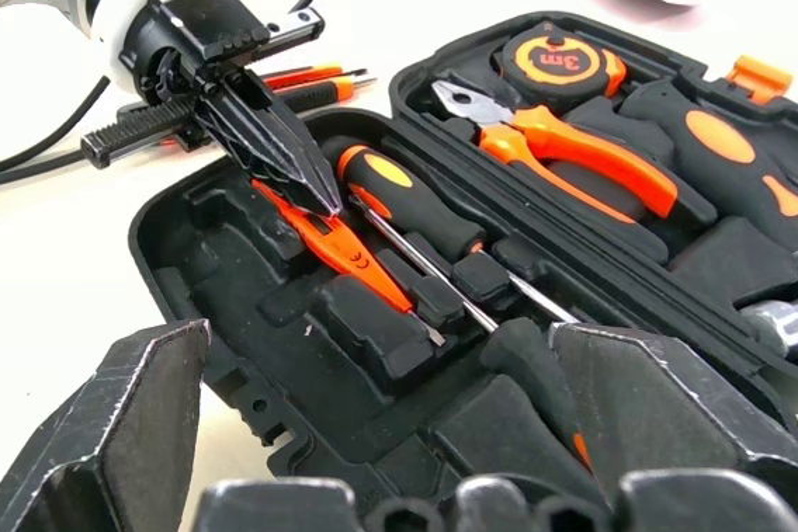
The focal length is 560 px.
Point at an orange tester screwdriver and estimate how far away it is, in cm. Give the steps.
Position in the image: (328, 239)
Edges: (338, 272), (364, 246)
Size in the image = sqrt((364 - 338)**2 + (272 - 246)**2) = 37 px
Physical size ~ 1.6 cm
Depth = focal length * physical size / size in the image = 560 * 1.6 / 37 = 24.2 cm
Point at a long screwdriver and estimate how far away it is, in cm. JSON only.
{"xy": [387, 187], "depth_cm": 24.7}
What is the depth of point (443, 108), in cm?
28.3
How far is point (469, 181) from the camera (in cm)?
24.0
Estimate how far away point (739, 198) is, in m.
0.224
